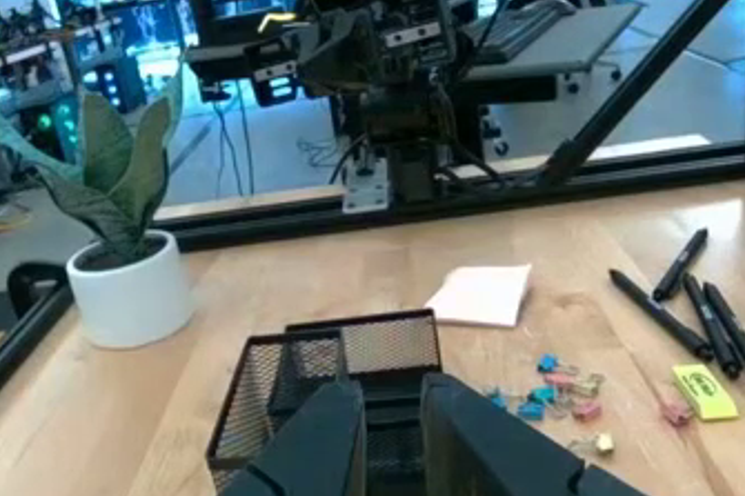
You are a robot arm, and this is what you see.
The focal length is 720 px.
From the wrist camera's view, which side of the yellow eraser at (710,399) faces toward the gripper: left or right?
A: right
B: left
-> B
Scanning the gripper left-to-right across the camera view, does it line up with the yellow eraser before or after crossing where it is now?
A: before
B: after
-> B
